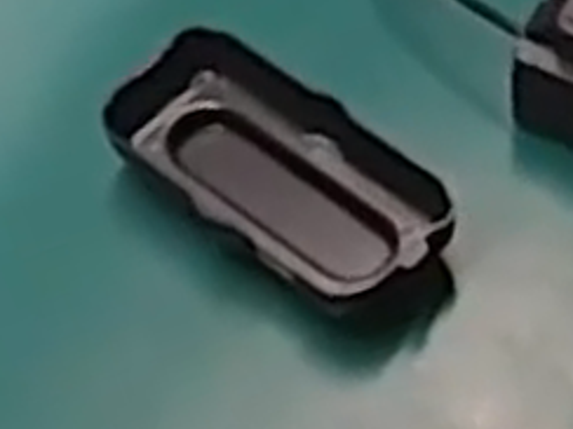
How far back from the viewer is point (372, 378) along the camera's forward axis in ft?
1.644

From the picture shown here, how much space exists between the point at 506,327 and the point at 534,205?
0.149 feet

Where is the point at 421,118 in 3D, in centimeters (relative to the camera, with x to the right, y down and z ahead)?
(4.3, -3.1, 55.5)

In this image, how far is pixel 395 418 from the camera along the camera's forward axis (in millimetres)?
492

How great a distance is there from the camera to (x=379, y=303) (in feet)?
1.682

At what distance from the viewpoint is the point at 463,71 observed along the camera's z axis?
0.566 m

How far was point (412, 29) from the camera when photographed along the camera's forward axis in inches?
22.74

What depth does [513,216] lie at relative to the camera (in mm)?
531

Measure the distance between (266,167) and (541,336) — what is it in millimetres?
99

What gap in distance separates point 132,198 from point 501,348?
0.401ft

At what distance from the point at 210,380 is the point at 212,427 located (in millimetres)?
15

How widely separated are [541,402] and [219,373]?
0.094 meters

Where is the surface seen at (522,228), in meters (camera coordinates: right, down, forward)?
(0.072, 0.004, 0.527)

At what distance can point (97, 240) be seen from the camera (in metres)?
0.531

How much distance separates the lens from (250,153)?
535 millimetres

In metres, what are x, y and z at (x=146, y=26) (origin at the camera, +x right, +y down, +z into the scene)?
(-0.045, -0.061, 0.574)

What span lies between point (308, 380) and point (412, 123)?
0.325ft

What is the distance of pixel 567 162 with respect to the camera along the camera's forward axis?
1.774 ft
